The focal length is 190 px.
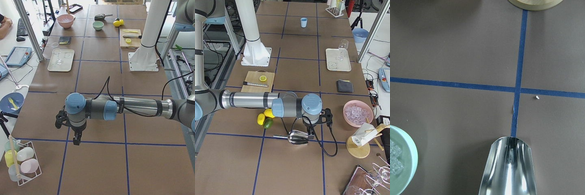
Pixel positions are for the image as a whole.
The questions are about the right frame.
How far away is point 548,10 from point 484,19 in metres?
0.125

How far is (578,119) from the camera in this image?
0.337m

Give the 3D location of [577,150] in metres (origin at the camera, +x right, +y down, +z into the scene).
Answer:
(0.163, 0.095, 0.334)

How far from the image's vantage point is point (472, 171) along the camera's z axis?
36.0cm

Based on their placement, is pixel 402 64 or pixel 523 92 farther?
pixel 402 64

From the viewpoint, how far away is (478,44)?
0.372m

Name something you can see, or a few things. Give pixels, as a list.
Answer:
- empty shiny metal scoop (509, 170)

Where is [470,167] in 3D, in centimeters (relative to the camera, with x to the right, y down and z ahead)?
(-3.3, 13.5, 36.1)

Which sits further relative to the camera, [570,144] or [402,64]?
[402,64]

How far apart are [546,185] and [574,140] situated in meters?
0.098

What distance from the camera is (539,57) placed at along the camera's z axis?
35.3 cm

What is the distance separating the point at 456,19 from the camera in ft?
1.251

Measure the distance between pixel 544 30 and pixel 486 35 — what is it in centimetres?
11.1

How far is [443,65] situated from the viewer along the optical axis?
38.0 centimetres

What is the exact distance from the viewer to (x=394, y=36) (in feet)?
1.308

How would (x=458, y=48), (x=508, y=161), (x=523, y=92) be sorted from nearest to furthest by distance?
(x=508, y=161), (x=523, y=92), (x=458, y=48)

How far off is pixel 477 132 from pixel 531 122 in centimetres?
10.6

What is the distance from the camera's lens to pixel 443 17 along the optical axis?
38.5 centimetres
